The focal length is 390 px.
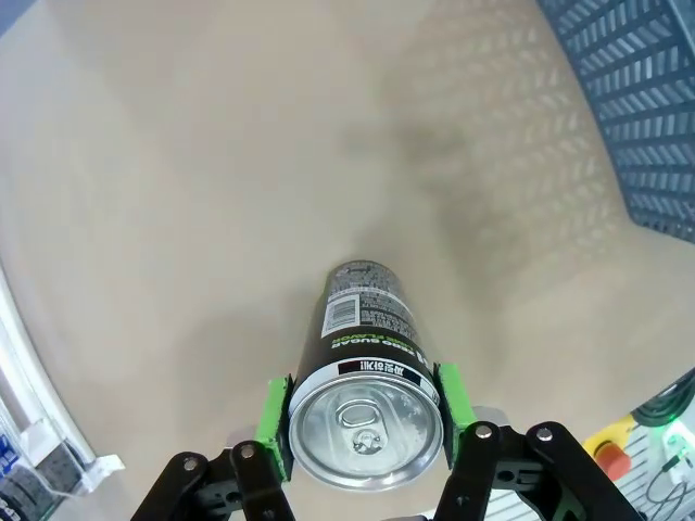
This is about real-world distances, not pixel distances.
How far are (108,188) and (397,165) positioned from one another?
21.3 cm

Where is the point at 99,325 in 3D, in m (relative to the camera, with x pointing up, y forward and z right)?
(-0.048, 0.276, -0.204)

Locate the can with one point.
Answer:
(364, 309)

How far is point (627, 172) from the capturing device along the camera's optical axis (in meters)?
0.224

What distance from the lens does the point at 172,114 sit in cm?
24.5

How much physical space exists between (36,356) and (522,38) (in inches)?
19.32

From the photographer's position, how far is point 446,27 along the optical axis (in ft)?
0.748

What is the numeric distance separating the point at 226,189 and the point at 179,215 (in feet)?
0.130

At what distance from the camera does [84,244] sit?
0.264 metres

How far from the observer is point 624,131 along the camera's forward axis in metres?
0.204

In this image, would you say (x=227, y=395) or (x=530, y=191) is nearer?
(x=530, y=191)

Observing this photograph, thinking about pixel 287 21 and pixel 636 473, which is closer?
pixel 287 21

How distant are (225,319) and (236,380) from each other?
0.159ft

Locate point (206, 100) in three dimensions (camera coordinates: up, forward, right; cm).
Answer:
(11.4, 24.2, -9.8)

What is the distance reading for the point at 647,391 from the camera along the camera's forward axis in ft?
0.895

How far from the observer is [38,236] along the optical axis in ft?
0.868

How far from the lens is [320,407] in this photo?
0.462ft

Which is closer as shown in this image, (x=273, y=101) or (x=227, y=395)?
(x=273, y=101)
